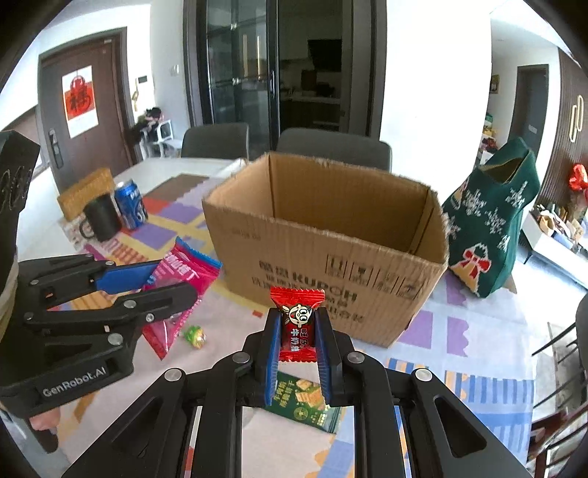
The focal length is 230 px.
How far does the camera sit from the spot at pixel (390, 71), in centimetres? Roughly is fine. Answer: 84 centimetres
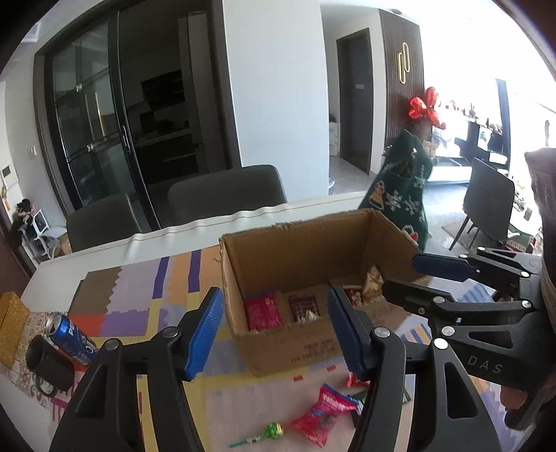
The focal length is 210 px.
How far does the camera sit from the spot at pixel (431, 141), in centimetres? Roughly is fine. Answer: 203 centimetres
